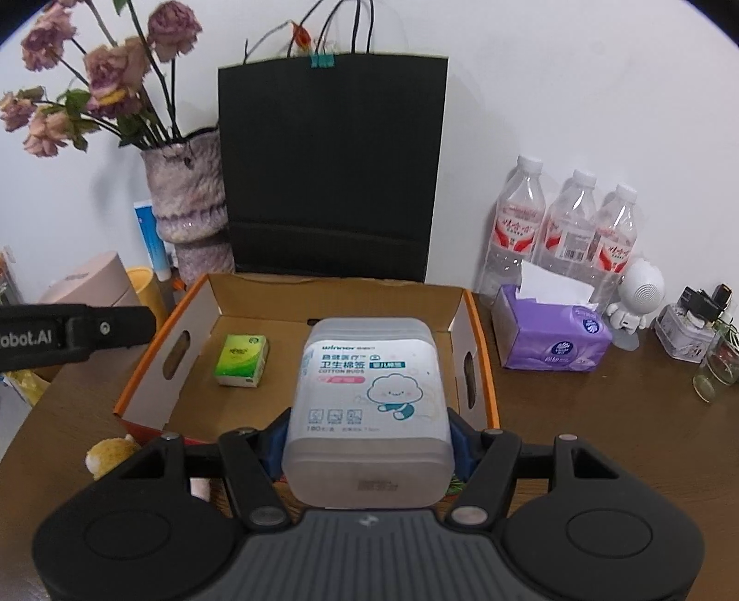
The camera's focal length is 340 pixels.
The photo places the translucent cotton-bud box near (369, 393) at a depth of 119 mm.
The distance separating the surface at (511, 203) and the translucent cotton-bud box near (369, 393) is roughly 358 mm.
The depth of the surface at (545, 229) is 393 mm.
Measured point to point, the surface at (545, 229) and the surface at (147, 272) are 550 mm apart.
